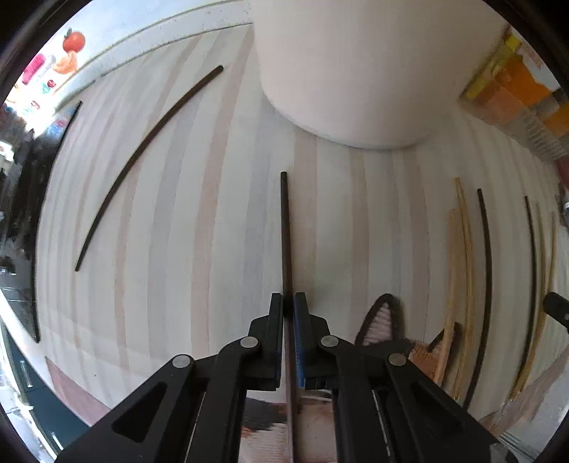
the spot at pixel (437, 285) depth estimate (inches): 4.4
foreground pick, the spot at pixel (161, 296) vs the spot at pixel (329, 358): spot at pixel (329, 358)
depth to the spot at pixel (285, 218) (inches): 4.8
the spot at pixel (349, 364) or the spot at pixel (425, 180) nearer camera: spot at pixel (349, 364)
the spot at pixel (367, 346) distance to camera (inches): 4.3
